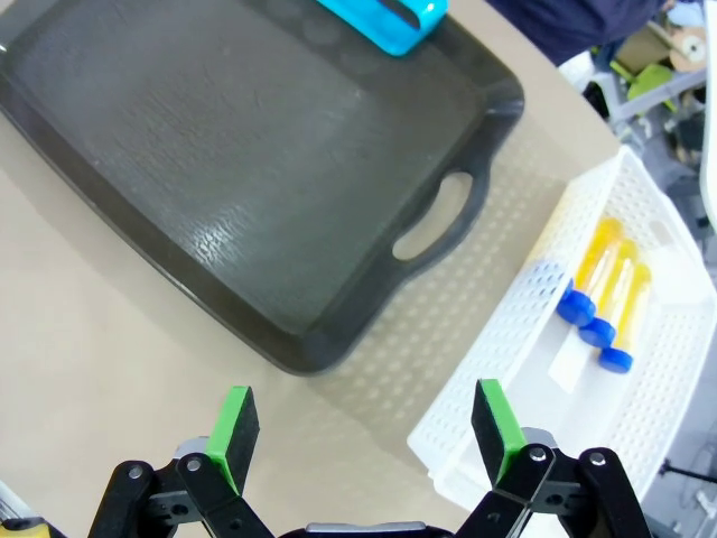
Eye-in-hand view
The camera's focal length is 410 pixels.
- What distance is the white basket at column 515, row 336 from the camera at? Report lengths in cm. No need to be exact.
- Around 24cm.
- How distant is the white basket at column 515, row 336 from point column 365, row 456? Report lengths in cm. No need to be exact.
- Just about 13cm.
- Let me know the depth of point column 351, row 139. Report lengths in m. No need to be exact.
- Estimated at 0.27m.
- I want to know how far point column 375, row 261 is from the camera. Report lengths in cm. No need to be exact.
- Point column 375, row 261 sits about 27cm away.
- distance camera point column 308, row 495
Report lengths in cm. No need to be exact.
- Around 25cm.
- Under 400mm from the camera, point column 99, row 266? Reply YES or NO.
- YES.
